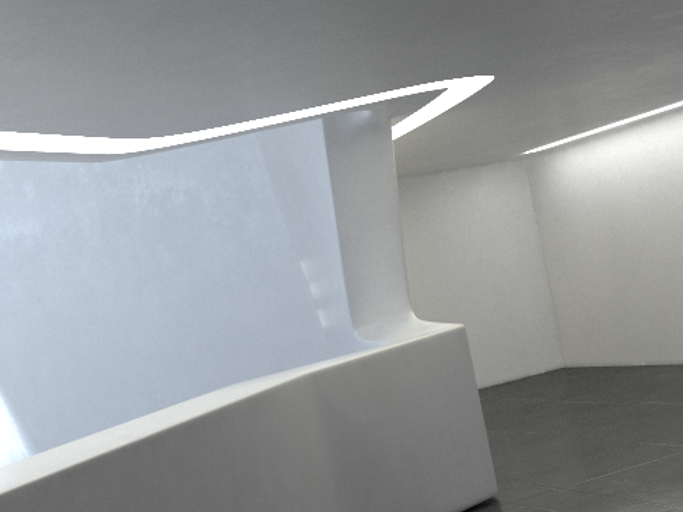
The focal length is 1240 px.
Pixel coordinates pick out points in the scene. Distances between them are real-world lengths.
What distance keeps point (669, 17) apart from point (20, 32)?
5.78 meters

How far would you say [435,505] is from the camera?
11.4 metres

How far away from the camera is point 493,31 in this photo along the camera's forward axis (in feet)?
28.9

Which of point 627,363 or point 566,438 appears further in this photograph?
point 627,363

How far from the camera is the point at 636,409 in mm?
15880

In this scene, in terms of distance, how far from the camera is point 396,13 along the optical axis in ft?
24.1

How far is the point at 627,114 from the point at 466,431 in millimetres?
7506

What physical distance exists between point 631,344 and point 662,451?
8.00 m

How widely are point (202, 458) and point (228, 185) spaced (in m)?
8.85

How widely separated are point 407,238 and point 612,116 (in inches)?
192

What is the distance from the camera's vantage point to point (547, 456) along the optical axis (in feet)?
45.0

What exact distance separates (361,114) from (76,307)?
8741mm

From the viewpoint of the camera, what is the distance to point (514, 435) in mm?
15685

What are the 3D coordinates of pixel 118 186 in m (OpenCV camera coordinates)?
(-3.32, -1.03, 18.44)

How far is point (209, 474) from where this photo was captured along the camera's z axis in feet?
27.9

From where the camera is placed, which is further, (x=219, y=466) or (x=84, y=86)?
(x=219, y=466)

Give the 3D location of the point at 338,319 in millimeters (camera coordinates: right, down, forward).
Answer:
(-43, 768, 14902)

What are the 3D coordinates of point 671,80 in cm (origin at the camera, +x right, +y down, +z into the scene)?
(377, -200, 1439)

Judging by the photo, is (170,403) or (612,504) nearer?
(612,504)

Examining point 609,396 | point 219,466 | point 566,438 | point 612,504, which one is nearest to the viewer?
point 219,466

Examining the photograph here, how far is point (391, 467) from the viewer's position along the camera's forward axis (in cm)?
1105

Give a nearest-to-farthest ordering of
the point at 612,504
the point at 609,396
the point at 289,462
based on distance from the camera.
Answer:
the point at 289,462 < the point at 612,504 < the point at 609,396

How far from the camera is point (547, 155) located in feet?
71.5
